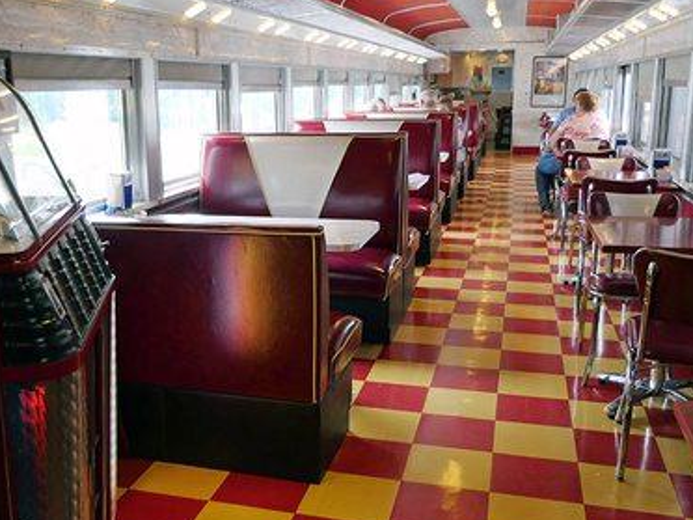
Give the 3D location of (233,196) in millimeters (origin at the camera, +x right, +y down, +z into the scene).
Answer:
(-755, -424, 5135)

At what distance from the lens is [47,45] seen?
3.84 m

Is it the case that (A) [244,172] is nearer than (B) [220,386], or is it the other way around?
(B) [220,386]

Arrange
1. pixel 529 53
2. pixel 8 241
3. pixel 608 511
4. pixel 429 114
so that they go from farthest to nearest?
pixel 529 53 > pixel 429 114 > pixel 608 511 > pixel 8 241

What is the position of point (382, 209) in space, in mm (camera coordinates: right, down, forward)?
(230, -325, 5048)

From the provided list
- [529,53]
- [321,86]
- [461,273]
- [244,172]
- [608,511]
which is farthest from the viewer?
[529,53]

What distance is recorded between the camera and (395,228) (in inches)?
200

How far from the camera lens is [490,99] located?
20.2 meters

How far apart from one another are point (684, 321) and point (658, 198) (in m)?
2.16

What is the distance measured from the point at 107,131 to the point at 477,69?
16222mm

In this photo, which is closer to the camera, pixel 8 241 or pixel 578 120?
pixel 8 241

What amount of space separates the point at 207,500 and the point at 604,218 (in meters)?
3.01

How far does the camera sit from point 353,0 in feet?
30.8

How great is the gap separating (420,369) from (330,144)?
159cm

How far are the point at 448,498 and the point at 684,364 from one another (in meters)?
1.18

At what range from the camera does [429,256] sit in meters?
7.32

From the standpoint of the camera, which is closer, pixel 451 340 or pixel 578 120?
pixel 451 340

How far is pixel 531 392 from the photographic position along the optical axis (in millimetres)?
4352

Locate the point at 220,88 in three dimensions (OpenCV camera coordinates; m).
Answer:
(-1.12, -1.52, 6.79)

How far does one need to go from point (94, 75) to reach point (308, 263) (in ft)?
7.35

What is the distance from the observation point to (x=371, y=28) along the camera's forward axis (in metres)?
8.32

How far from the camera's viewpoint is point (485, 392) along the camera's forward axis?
4342 mm

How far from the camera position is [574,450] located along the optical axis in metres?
3.68
